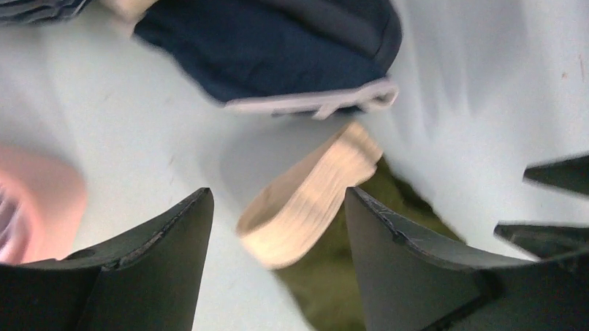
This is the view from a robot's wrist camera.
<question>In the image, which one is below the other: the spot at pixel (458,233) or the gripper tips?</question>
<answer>the spot at pixel (458,233)</answer>
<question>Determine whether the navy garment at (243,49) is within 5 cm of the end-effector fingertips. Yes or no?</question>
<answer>no</answer>
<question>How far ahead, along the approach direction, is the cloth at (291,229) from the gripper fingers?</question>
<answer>about 1.5 cm</answer>
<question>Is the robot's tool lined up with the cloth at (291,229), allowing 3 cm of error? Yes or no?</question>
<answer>no</answer>
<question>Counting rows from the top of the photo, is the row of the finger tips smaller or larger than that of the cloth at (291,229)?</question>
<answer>smaller</answer>
